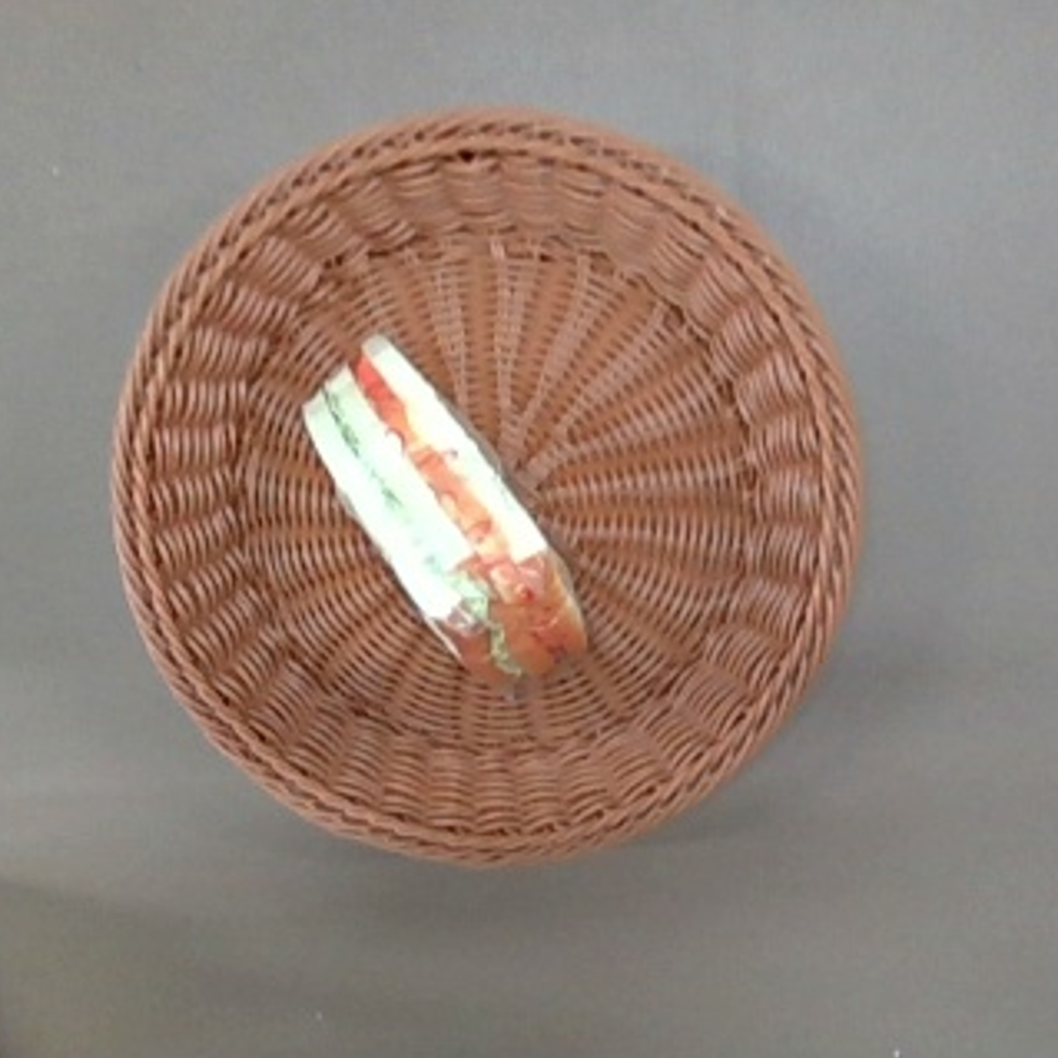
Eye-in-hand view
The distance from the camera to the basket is 54 cm.
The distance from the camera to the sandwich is 46 cm.
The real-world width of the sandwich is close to 5 cm.
